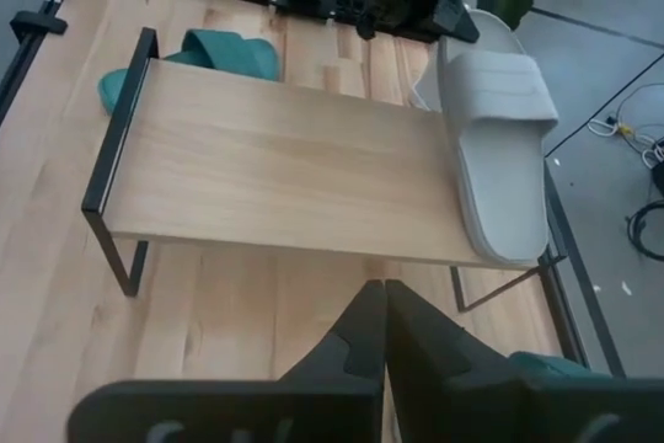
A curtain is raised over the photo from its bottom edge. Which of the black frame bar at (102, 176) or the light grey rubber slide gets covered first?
the black frame bar

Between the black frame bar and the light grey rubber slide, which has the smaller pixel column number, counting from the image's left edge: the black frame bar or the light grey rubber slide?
the black frame bar

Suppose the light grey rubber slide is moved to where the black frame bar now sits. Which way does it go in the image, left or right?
left

